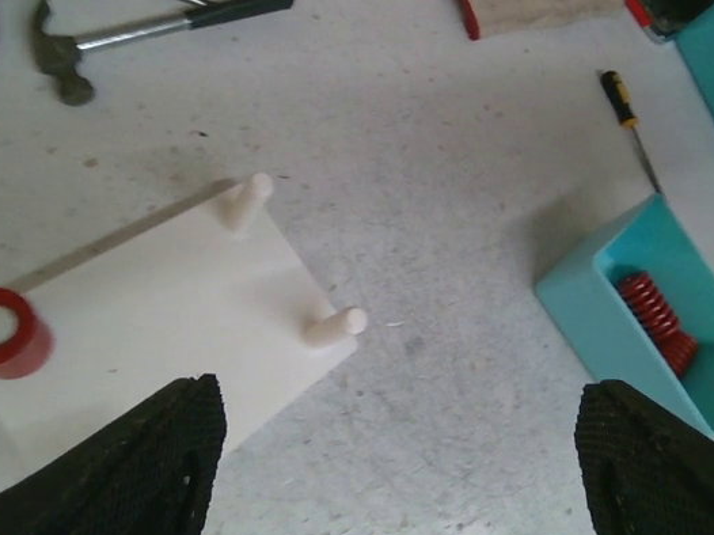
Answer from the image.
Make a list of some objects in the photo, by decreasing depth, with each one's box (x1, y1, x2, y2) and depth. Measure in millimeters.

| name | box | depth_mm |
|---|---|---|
| yellow black screwdriver | [600, 71, 664, 194] | 528 |
| red coil spring | [616, 272, 698, 377] | 422 |

